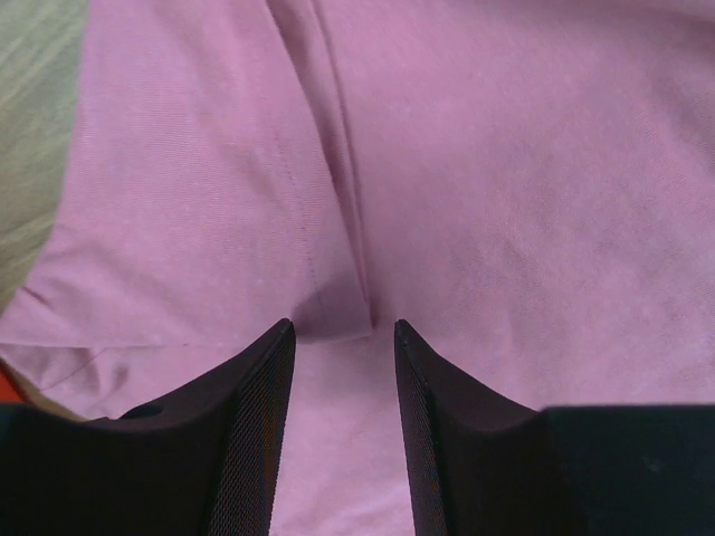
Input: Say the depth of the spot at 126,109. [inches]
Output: 5.9
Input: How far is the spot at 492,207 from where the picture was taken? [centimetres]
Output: 13.5
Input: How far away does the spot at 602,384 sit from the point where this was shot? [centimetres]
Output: 14.8
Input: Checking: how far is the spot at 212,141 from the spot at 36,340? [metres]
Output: 0.103
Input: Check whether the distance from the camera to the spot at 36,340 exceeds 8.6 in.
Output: No
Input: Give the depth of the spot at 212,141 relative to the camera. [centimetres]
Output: 14.7
